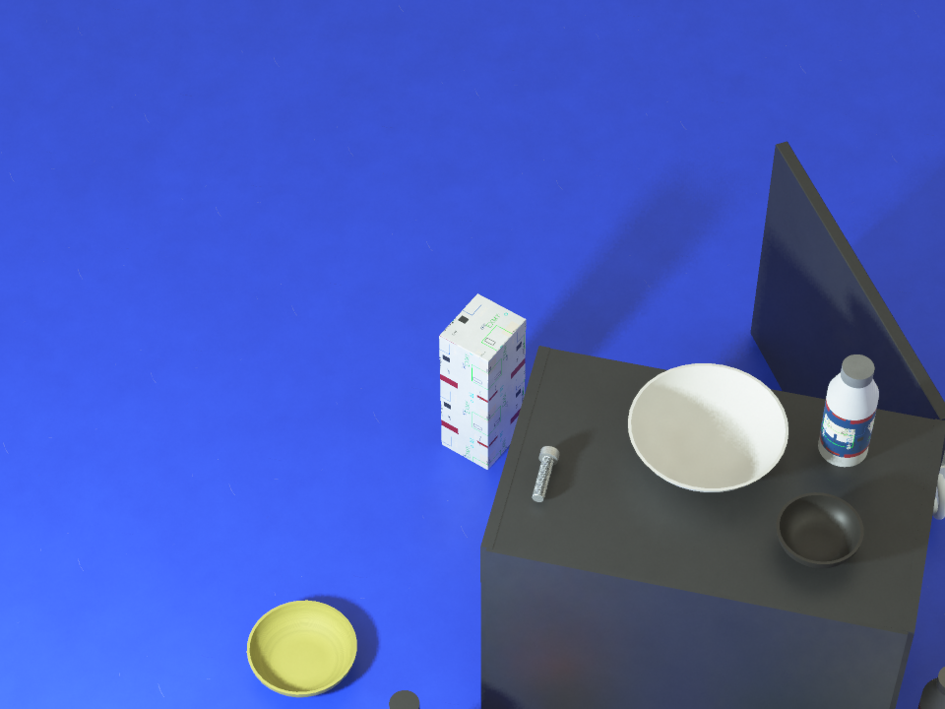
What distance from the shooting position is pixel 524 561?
2283 mm

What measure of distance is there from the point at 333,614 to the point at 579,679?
1.018 feet

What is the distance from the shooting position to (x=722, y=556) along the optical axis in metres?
2.279

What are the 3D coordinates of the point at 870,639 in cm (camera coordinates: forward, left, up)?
(224.4, -36.6, -26.2)

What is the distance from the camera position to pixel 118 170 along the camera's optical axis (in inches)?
119.42

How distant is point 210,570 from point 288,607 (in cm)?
11.5

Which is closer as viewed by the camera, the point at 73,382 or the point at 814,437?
the point at 814,437

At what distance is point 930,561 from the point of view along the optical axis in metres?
2.662

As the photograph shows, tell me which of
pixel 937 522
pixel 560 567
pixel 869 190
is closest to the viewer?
pixel 560 567

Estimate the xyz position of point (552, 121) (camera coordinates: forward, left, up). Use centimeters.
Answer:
(308.3, -10.1, 29.4)

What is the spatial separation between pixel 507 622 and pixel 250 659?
12.83 inches

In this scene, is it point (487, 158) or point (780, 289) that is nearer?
point (780, 289)

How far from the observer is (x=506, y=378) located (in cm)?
265.8

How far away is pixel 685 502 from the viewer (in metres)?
2.318

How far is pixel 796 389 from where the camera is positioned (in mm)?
2758

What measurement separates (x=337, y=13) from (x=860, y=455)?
3.829 feet

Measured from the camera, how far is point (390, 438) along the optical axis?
109.07 inches
